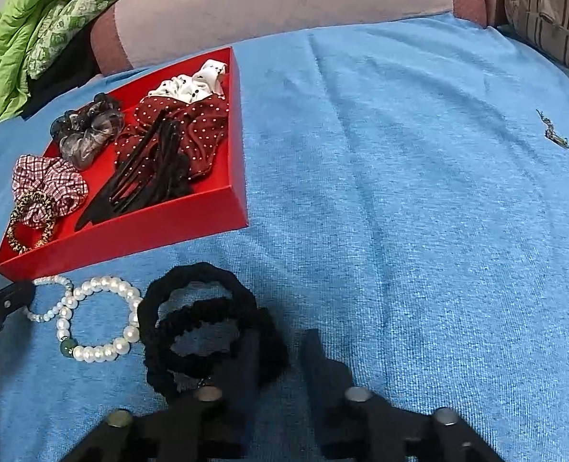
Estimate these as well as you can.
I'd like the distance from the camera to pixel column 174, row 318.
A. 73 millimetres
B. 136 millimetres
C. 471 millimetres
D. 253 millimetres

B. 136 millimetres

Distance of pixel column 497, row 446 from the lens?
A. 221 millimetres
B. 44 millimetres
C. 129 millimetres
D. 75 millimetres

D. 75 millimetres

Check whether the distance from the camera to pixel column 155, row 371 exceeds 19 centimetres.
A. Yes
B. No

B. No

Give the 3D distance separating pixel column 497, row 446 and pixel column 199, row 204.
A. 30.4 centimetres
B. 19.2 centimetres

B. 19.2 centimetres

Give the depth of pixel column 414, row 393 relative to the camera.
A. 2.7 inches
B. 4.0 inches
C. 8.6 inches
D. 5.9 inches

B. 4.0 inches

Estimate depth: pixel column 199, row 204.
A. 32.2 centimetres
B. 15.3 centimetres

B. 15.3 centimetres

